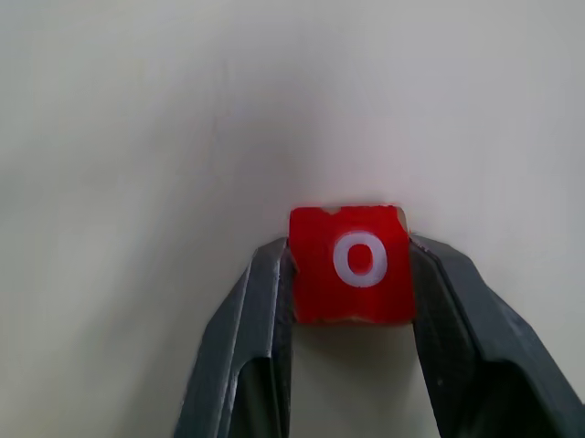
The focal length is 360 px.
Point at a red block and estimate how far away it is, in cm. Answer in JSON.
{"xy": [350, 250], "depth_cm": 9.1}
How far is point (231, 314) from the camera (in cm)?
6.6
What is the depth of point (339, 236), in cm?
9.2
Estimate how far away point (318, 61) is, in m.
0.12
